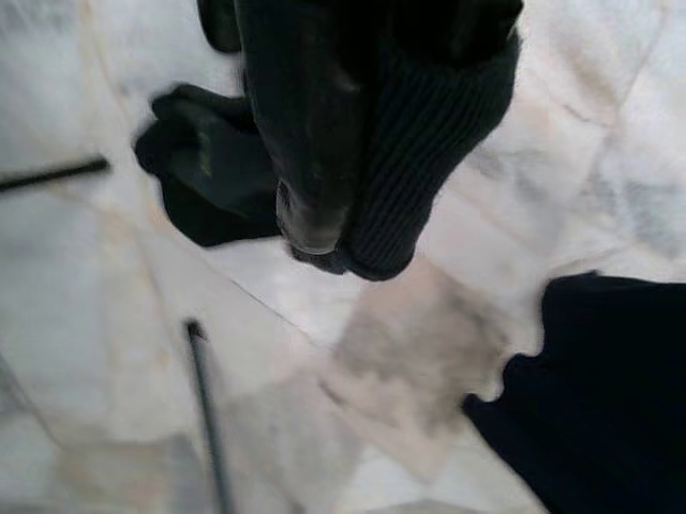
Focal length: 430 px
What's the depth to point x=146, y=42? No need to be exact. About 22 inches
Say how far the dark ribbed cloth at x=428, y=149 is from point x=642, y=222. No need to be exact. About 32 inches
How far from point x=682, y=189 is point x=288, y=391? No need to be exact. About 29 inches
the depth at point x=642, y=222? No need to be exact. About 28 inches
Tell me the distance between point x=262, y=281 and point x=405, y=366. No need to be exact. About 11 inches
